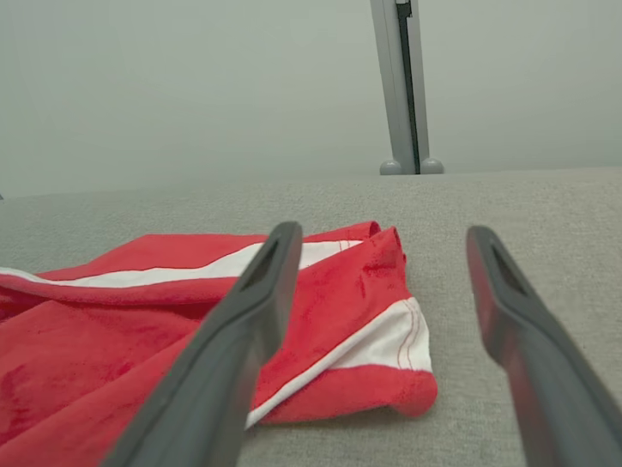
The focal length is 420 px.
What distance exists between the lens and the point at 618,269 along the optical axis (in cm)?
23.3

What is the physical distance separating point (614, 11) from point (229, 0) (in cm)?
54.9

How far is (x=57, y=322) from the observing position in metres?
0.262

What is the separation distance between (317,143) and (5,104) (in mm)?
660

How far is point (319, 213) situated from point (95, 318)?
18.3 cm

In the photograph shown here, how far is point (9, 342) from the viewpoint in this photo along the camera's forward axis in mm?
256

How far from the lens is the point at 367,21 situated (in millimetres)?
594

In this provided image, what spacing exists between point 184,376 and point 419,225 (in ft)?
0.892

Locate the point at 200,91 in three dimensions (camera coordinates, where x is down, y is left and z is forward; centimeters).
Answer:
(-24.7, 18.8, 75.9)

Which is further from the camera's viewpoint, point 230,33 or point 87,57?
point 87,57

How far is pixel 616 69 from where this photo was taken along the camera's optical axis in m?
0.503

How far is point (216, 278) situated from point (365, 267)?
0.279ft

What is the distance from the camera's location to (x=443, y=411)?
0.193m

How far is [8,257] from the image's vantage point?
0.437 metres

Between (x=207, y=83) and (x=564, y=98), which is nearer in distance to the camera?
(x=564, y=98)

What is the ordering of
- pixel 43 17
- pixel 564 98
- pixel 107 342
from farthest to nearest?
pixel 43 17 > pixel 564 98 > pixel 107 342

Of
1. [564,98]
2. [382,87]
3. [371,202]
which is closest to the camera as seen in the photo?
[371,202]

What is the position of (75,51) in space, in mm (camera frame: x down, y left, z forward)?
(-324, 413, 803)

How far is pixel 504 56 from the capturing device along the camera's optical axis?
1.804 ft

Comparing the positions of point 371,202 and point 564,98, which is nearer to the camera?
point 371,202

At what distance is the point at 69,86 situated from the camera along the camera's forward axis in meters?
0.853

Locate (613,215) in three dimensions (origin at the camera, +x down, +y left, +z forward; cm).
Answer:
(-1.3, -22.6, 28.0)

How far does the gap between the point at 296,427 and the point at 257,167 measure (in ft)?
2.110
